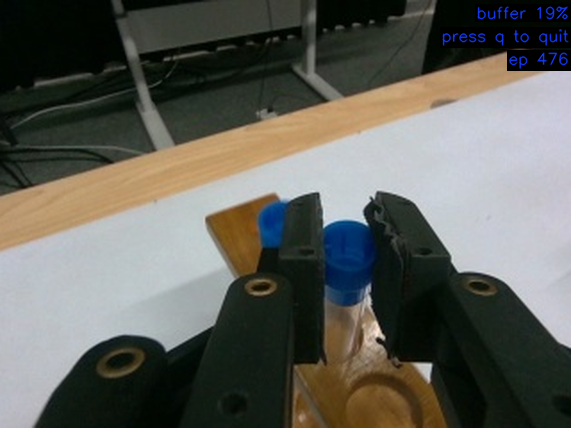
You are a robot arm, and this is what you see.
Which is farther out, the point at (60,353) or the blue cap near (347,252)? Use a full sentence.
Looking at the point at (60,353) and the blue cap near (347,252), the one further back is the point at (60,353).

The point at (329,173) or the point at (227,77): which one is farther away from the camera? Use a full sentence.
Seen from the camera, of the point at (329,173) and the point at (227,77) the further one is the point at (227,77).

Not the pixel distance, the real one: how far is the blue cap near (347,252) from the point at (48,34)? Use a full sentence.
The real-world distance between the blue cap near (347,252) and the point at (48,34) is approximately 2088 mm.

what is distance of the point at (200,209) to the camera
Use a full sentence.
The depth of the point at (200,209) is 305 mm.

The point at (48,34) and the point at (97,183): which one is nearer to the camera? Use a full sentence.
Of the point at (48,34) and the point at (97,183), the lower depth value goes to the point at (97,183).

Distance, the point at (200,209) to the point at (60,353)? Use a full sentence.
distance from the point at (200,209) to the point at (60,353) is roughly 130 mm

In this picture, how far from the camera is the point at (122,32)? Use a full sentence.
Along the camera's viewing axis, the point at (122,32) is 1391 mm out.

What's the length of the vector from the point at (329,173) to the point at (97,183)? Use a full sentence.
The segment joining the point at (329,173) and the point at (97,183) has a length of 211 mm.

